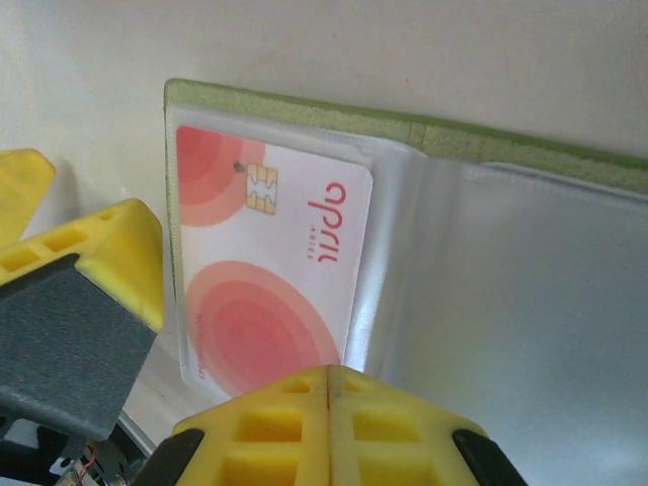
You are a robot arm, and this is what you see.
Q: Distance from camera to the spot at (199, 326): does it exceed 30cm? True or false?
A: False.
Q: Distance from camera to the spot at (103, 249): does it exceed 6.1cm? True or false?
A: True.
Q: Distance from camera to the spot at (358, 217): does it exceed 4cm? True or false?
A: True.
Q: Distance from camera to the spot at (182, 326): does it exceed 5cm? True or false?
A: True.
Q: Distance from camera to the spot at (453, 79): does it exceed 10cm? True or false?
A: False.
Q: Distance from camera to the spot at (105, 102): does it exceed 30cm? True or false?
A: False.
